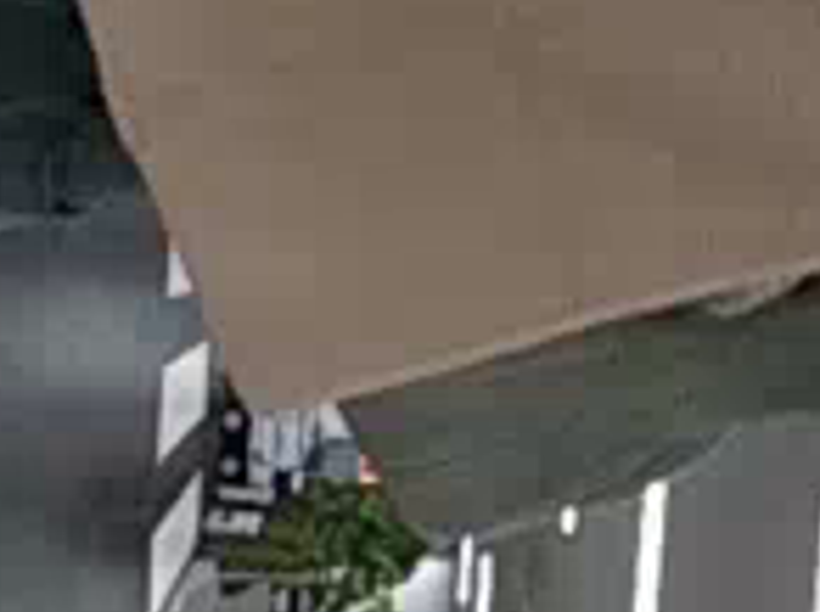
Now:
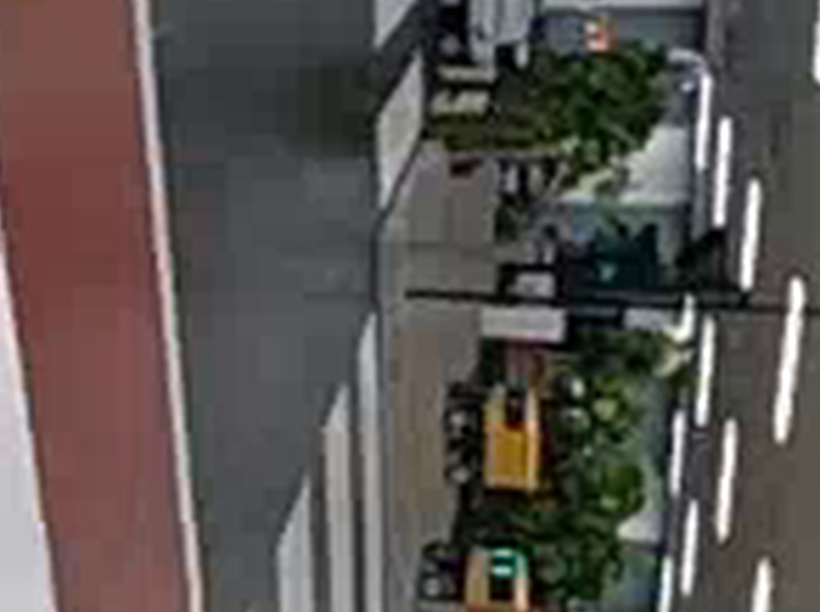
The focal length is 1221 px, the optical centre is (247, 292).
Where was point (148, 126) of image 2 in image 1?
out of view
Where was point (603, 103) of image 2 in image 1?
[372, 534]
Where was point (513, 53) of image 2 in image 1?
[289, 479]
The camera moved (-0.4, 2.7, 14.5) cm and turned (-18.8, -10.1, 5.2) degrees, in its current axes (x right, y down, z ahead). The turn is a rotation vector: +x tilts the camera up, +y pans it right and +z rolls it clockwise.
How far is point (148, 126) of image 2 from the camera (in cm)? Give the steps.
Same point in image 1: out of view, so can't triangulate
Depth by eye ≈ 318.6 cm
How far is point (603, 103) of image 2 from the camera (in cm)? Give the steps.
Same point in image 1: (372, 534)
Lens distortion: small
With the camera's turn undone = (372, 534) rotated by (18.8, 10.1, -5.2) degrees = (599, 107)
Disparity in x = 599 - 603 = -4 px, too small to triangulate
Depth by eye ≈ 918.3 cm
